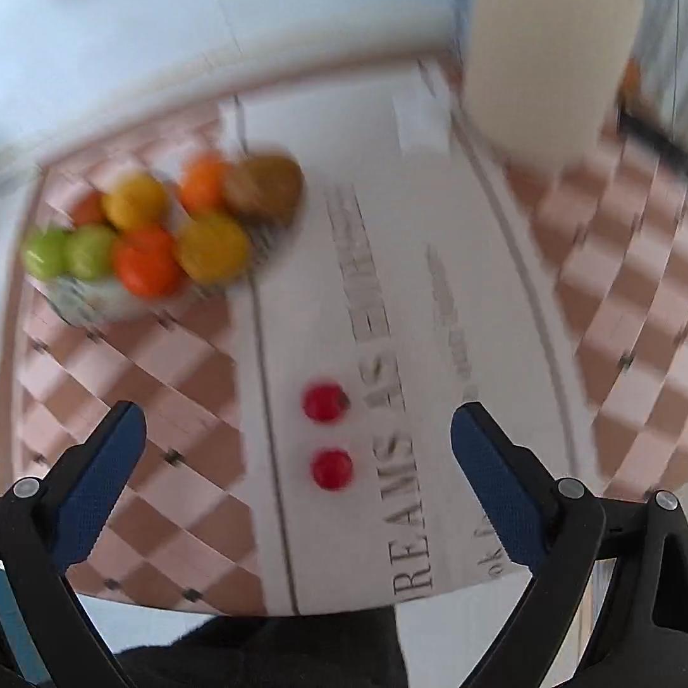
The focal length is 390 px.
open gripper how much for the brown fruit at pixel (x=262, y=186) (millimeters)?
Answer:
60 mm.
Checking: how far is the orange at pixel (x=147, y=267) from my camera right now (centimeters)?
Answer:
30.2 cm.
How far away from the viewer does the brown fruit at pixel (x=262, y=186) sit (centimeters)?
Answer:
27.8 cm.
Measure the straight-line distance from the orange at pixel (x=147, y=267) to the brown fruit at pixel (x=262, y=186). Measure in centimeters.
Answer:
11.5 cm.
